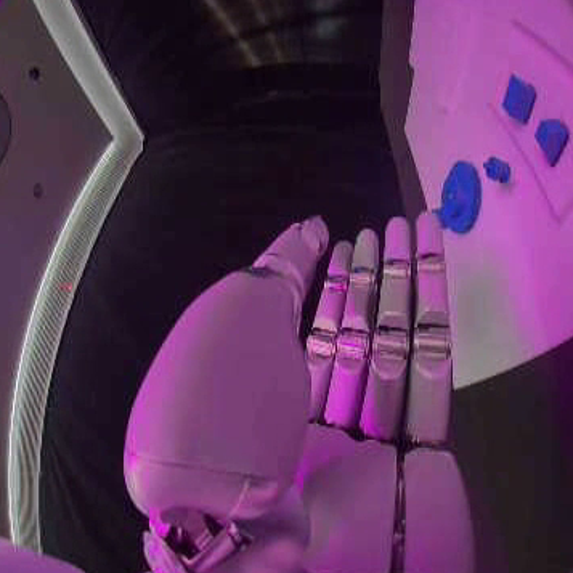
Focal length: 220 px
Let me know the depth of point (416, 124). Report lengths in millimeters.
306 millimeters.
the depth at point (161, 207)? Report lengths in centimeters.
97.8 centimeters.
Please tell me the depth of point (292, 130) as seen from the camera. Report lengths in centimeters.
93.0 centimeters.
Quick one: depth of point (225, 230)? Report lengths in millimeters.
810 millimeters.
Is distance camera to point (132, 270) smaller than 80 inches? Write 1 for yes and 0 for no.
1
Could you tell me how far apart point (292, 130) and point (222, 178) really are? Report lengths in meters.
0.374 meters.
